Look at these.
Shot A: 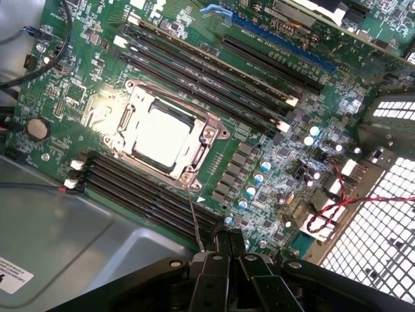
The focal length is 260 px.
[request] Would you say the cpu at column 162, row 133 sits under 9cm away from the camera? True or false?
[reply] false
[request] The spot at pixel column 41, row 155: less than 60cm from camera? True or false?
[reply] true
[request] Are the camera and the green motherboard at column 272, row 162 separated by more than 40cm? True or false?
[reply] false
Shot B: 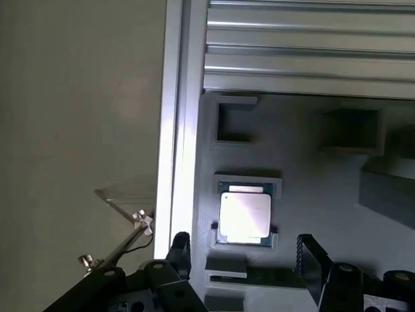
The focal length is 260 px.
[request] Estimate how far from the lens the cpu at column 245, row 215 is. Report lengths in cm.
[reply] 21.6cm
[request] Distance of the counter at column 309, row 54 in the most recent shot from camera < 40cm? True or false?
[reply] true
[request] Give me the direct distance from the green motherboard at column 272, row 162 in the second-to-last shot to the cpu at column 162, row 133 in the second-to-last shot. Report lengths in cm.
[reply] 10.2cm
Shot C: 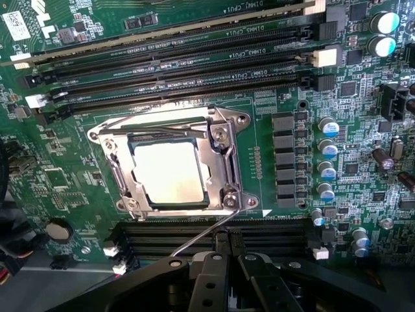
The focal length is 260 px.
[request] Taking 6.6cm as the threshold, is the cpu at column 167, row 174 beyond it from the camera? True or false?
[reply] true
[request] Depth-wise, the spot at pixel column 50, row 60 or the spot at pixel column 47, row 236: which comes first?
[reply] the spot at pixel column 50, row 60
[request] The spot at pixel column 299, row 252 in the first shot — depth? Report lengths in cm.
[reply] 23.5cm
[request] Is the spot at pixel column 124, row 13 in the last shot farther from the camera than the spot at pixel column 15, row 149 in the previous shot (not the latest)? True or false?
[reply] false
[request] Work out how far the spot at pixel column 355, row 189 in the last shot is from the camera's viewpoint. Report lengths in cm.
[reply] 15.2cm
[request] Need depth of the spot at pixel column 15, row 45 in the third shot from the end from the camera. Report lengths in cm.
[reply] 24.6cm
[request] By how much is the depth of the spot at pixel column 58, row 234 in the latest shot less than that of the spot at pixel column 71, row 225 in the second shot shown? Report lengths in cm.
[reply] 83.7cm
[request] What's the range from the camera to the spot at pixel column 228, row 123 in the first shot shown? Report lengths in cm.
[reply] 22.5cm
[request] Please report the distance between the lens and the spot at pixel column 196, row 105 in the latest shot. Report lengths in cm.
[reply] 14.1cm
